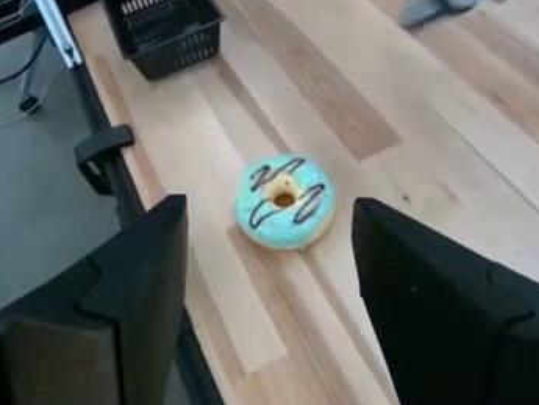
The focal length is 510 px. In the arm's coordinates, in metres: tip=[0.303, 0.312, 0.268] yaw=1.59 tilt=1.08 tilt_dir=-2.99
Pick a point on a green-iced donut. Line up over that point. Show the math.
Green-iced donut: at (281, 199)
Where the gripper would land: below the image
Offset right in the image ≈ -0.026 m
Offset up in the image ≈ 0.169 m
Image right, in the arm's axes = (cos(yaw), sin(yaw)) = (cos(1.59), sin(1.59)) = (-0.019, 1.000)
Image up, in the arm's axes = (-sin(yaw), cos(yaw)) = (-1.000, -0.019)
Move = offset right × image right + offset up × image up = -0.026 × (-0.019, 1.000) + 0.169 × (-1.000, -0.019) = (-0.169, -0.029) m
Target = tip + move = (0.303, 0.312) + (-0.169, -0.029) = (0.134, 0.283) m
Length of the move = √((-0.169)² + (-0.029)²) = 0.171 m
Lined up before moving (within 0.02 m)? 0.171 ≥ 0.02, so no
